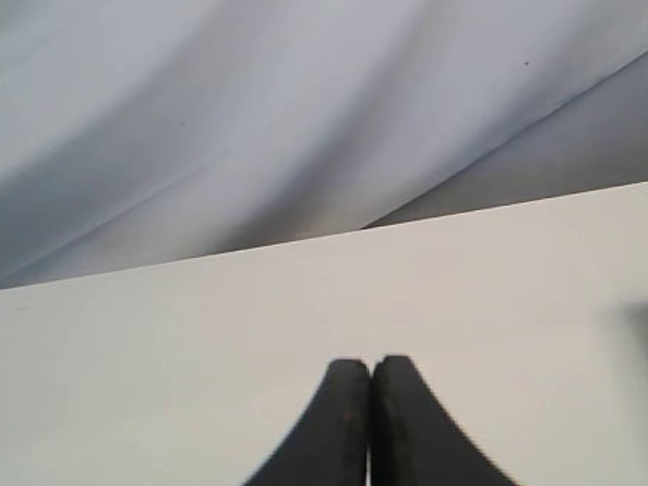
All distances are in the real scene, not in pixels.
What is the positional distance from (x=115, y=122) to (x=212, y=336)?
442mm

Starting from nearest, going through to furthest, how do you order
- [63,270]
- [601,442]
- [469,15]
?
[601,442], [469,15], [63,270]

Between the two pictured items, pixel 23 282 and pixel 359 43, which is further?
pixel 23 282

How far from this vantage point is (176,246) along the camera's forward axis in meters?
1.010

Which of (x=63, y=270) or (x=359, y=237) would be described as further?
(x=63, y=270)

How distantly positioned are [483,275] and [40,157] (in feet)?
2.052

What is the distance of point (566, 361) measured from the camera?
460mm

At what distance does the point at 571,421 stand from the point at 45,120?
76.9 centimetres

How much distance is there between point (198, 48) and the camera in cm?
90.3

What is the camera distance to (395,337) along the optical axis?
1.750ft

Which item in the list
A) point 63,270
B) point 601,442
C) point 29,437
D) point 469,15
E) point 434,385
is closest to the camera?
point 601,442

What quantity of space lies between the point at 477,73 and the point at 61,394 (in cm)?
60.6

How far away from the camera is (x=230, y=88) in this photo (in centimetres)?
92.0

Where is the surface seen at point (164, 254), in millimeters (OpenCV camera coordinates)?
(-217, 15, 1017)

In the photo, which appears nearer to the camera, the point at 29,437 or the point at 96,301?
the point at 29,437

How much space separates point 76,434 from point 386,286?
0.840 ft

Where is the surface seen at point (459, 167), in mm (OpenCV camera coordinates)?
(180, -100, 966)

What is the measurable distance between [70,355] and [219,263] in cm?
16.4

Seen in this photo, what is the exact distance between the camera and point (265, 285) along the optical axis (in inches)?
25.95

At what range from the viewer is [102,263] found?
3.410ft

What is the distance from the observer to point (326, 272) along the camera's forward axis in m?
0.655

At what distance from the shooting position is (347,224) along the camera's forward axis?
1.009 metres

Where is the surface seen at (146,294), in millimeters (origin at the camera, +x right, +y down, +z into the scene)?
(-165, 48, 698)
